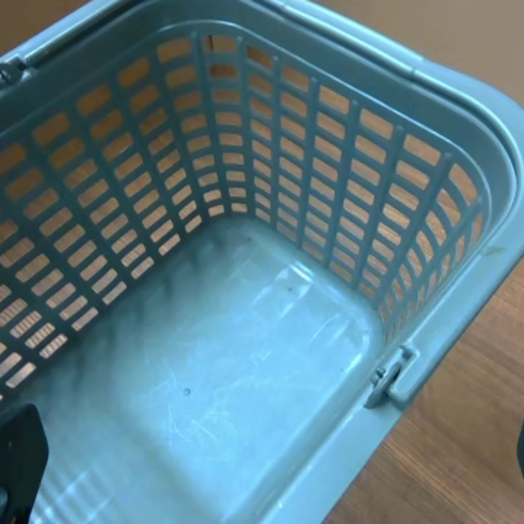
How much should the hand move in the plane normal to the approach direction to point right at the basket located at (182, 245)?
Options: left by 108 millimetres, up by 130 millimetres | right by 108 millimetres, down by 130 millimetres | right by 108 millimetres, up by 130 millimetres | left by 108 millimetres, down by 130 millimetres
left by 108 millimetres, down by 130 millimetres
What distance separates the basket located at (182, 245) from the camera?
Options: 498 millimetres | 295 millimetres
498 millimetres
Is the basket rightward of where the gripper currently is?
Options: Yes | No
No
